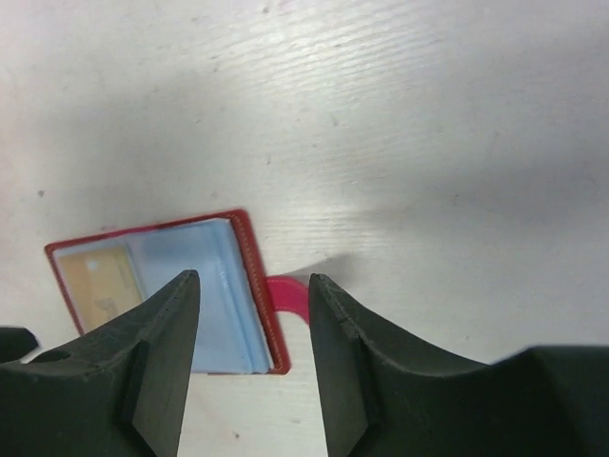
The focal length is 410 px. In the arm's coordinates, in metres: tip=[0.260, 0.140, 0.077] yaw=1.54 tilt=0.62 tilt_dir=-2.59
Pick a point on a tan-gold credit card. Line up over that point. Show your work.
Tan-gold credit card: pixel (99, 281)
Where the gripper would land: (306, 216)
Gap right in the image ≈ -0.142 m
Gap up in the image ≈ -0.064 m
Image right, in the arm's axes = (cos(yaw), sin(yaw)) = (cos(1.54), sin(1.54)) = (0.031, 1.000)
Image up, in the arm's axes = (-sin(yaw), cos(yaw)) = (-1.000, 0.031)
Move = gap right · image right + gap up · image up = -0.142 · (0.031, 1.000) + (-0.064) · (-1.000, 0.031) = (0.060, -0.144) m
Goal = tip + move = (0.260, 0.140) + (0.060, -0.144) = (0.320, -0.004) m
Length of the move = √(0.060² + (-0.144)²) = 0.156 m
Lined up before moving (within 0.02 m)? 0.156 ≥ 0.02, so no
